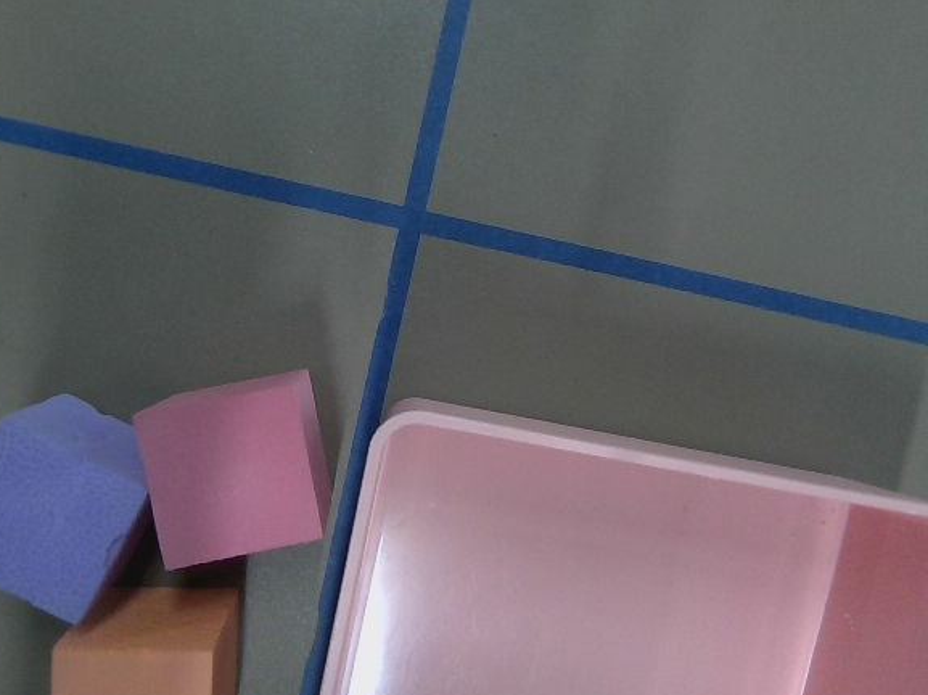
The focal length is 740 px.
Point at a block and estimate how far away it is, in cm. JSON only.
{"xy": [44, 526], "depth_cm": 27.3}
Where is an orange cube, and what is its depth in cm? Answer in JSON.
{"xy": [147, 671], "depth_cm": 27.5}
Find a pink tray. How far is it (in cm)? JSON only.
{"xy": [554, 584], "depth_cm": 34.5}
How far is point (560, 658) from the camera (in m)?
0.349
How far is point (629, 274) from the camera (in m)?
0.337
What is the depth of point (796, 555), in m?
0.351
